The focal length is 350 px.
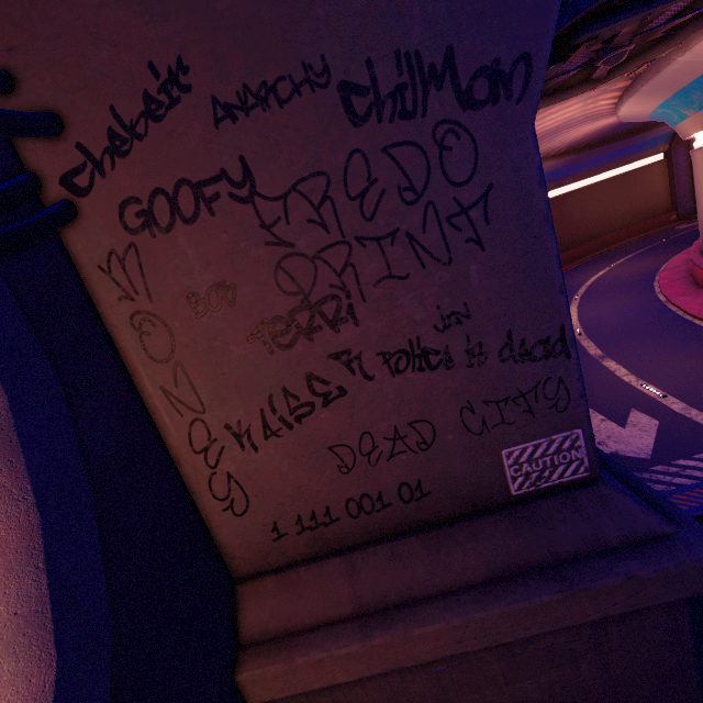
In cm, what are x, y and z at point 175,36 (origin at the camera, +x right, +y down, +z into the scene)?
(-152, -271, 303)

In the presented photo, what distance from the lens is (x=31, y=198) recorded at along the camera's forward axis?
10.6ft

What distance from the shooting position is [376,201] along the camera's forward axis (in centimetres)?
334

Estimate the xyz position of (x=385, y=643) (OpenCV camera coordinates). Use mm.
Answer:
(352, 3063, 3691)

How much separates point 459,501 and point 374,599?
147cm

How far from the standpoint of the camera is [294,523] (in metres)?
4.18

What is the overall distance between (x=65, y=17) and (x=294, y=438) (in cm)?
434

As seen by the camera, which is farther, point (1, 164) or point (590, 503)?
point (590, 503)

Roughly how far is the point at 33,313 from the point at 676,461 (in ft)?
45.5

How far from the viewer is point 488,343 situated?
3.65m

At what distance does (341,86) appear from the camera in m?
3.11

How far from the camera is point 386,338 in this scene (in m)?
3.65

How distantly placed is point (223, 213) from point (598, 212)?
5205 cm

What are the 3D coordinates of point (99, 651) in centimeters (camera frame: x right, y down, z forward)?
(-166, 198, 232)

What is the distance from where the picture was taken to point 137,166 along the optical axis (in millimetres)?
3273

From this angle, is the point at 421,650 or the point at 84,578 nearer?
the point at 84,578

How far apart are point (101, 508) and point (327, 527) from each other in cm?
234

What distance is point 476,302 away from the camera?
3557 mm

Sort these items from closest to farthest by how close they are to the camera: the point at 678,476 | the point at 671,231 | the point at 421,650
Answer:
the point at 421,650 < the point at 678,476 < the point at 671,231

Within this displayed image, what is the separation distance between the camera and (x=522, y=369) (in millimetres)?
3721

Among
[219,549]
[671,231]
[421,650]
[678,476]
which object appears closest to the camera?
[421,650]

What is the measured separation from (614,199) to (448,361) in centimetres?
5291
